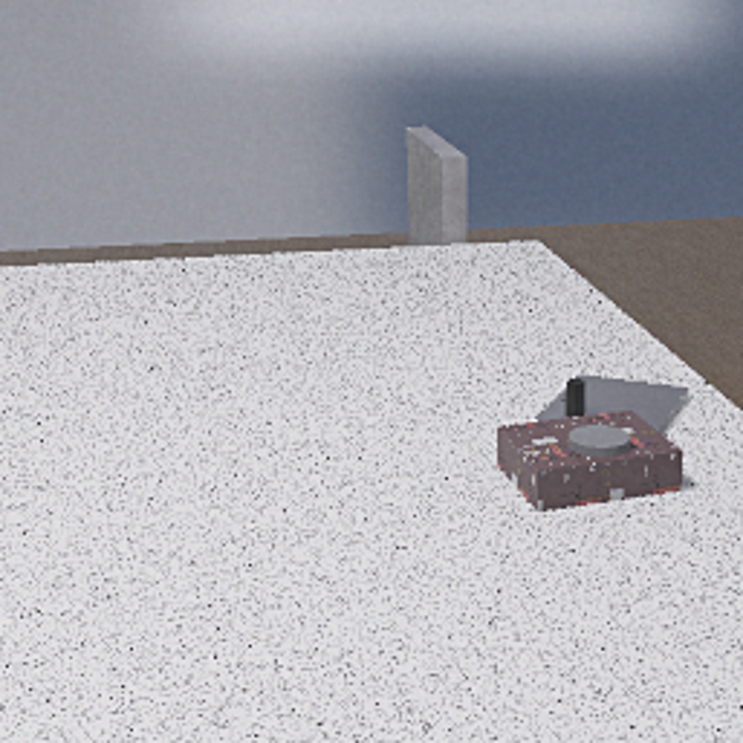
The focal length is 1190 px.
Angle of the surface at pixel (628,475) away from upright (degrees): 1
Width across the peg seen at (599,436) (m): 0.045
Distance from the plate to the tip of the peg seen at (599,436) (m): 0.008
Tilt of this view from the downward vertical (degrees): 72
